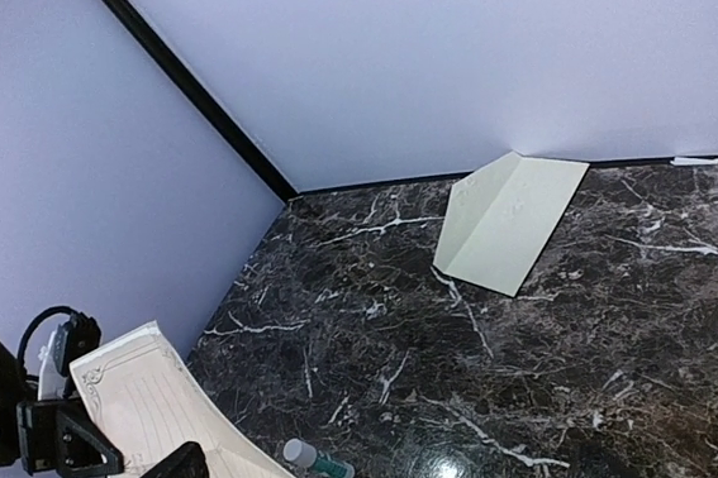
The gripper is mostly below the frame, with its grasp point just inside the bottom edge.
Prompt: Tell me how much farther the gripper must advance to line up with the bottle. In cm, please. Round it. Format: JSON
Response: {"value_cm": 19}

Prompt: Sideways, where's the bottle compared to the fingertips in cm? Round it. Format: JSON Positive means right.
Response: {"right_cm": -8}

